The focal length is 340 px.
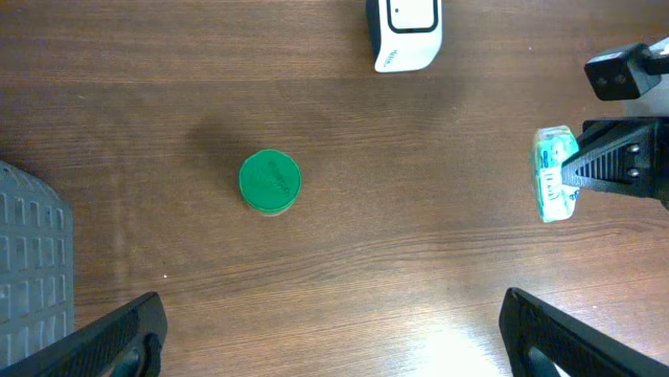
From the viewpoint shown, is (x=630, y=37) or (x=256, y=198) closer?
(x=256, y=198)

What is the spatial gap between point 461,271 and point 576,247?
205 millimetres

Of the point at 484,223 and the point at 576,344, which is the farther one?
the point at 484,223

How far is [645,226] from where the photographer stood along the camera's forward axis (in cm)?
55.9

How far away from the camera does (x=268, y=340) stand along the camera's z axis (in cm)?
41.4

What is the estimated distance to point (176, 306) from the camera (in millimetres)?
399

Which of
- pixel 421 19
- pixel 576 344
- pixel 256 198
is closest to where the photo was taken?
pixel 576 344

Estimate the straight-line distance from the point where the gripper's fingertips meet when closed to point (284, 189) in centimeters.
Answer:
27.7

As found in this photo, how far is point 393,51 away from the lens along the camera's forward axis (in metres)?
0.46

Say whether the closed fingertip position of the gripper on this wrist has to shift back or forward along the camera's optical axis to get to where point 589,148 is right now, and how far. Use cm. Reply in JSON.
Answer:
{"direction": "forward", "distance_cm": 20.7}

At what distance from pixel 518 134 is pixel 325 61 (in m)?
0.32

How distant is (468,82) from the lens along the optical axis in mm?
532

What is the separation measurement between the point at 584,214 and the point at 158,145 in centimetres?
63.9

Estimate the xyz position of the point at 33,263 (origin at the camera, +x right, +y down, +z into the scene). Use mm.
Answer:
(-260, 64, 290)

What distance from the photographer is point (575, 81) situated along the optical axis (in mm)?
578

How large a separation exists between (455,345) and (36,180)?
52.6cm

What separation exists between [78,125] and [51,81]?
0.210 feet

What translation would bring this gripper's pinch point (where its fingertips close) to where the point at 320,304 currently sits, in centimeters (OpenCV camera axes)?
(-1.8, 11.3, 33.8)

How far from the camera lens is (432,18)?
45.2cm

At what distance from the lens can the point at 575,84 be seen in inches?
22.70

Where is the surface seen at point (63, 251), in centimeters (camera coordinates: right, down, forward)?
(-28.4, 6.5, 35.1)

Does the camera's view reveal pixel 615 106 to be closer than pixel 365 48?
No

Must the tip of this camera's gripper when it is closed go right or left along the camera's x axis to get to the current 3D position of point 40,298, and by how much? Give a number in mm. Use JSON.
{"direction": "left", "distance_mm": 257}

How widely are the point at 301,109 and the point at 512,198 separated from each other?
1.127 feet

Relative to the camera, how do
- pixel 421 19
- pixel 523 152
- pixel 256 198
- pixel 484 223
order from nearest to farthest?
pixel 256 198 → pixel 421 19 → pixel 484 223 → pixel 523 152

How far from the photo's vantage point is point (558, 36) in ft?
1.92

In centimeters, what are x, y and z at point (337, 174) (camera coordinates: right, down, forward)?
(0.2, -2.1, 46.5)
